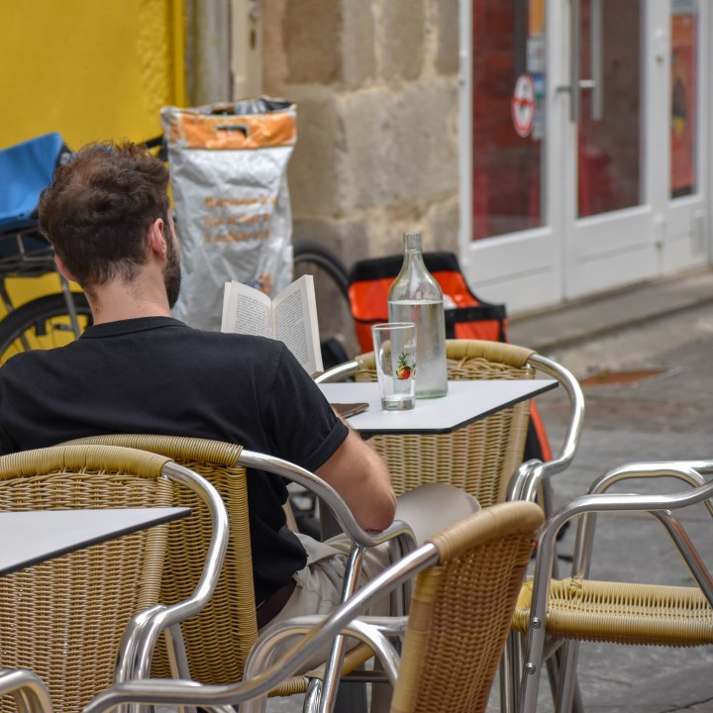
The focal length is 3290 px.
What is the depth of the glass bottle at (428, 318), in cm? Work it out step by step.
Endpoints: (412, 232), (420, 398)
Physical size: about 32.8 cm
Apparent size = sqrt((420 - 412)^2 + (398 - 232)^2) = 166 px
Distance from the camera = focal length * physical size / apparent size = 3290 * 32.8 / 166 = 650.1 cm
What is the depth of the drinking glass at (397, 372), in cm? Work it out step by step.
Endpoints: (394, 322), (394, 410)
Physical size: about 16.6 cm
Apparent size = 410 - 322 = 88 px
Distance from the camera = focal length * physical size / apparent size = 3290 * 16.6 / 88 = 620.6 cm
